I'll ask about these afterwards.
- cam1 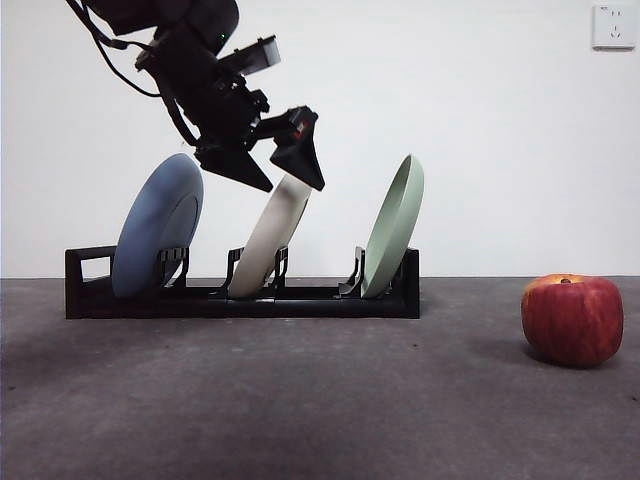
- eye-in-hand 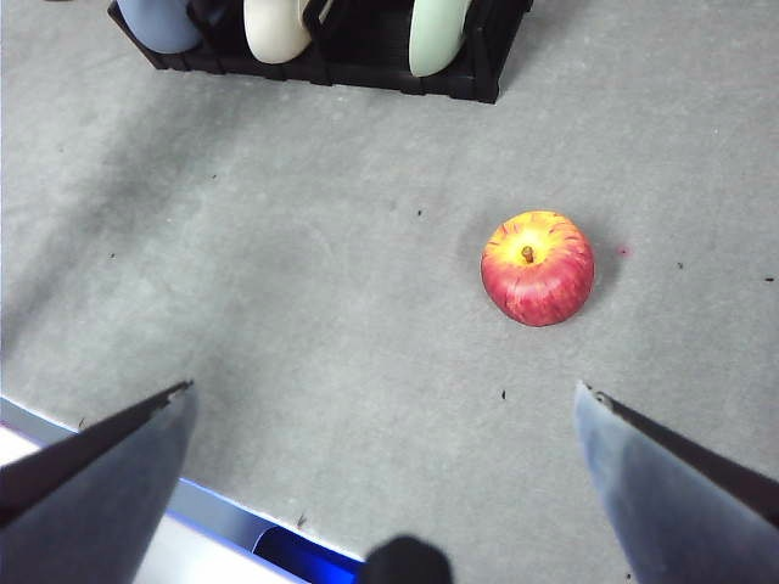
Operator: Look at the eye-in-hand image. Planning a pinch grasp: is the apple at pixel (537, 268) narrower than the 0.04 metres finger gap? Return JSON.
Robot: {"result": false}
